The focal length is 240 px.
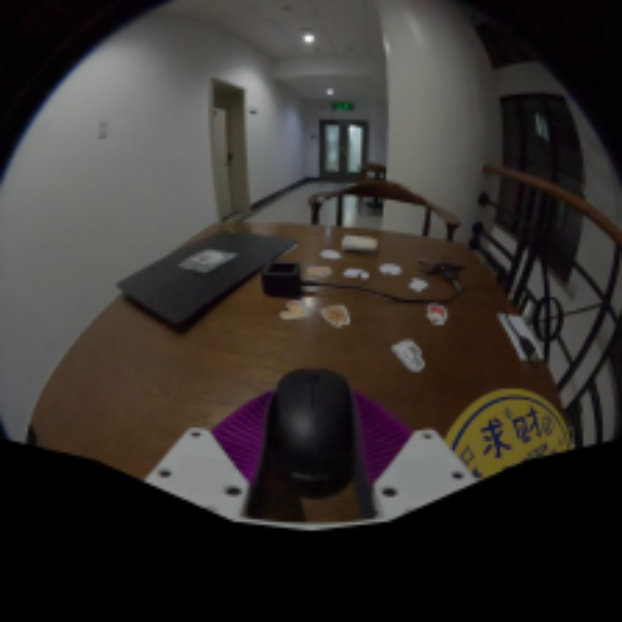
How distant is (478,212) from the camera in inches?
43.46

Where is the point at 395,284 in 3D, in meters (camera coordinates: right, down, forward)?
(0.131, -0.040, 0.363)

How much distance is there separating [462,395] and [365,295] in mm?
192

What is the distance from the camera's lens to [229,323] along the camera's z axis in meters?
0.29

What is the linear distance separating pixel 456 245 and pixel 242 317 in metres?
0.54

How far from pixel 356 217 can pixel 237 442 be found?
4.00m

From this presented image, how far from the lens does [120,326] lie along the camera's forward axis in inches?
11.04

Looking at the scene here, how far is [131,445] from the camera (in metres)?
0.15

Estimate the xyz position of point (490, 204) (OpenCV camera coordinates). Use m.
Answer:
(1.029, -0.611, 1.004)

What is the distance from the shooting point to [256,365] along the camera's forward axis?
0.782 feet

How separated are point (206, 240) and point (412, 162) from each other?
1.31 meters

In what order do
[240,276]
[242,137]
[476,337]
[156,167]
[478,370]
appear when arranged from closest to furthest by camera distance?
[478,370], [476,337], [240,276], [156,167], [242,137]

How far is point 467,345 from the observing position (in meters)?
0.25

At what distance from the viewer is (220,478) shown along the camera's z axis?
6.6 cm

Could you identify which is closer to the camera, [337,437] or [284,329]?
[337,437]

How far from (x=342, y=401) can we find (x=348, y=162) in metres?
6.73

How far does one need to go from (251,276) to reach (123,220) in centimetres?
184.9

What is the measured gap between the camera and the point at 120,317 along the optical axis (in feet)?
0.97

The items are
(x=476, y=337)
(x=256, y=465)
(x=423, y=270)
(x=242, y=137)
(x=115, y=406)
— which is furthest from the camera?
(x=242, y=137)

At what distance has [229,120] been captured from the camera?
8.348 feet

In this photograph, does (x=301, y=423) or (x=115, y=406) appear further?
(x=115, y=406)

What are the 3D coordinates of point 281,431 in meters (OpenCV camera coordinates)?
(-0.015, 0.063, 0.114)
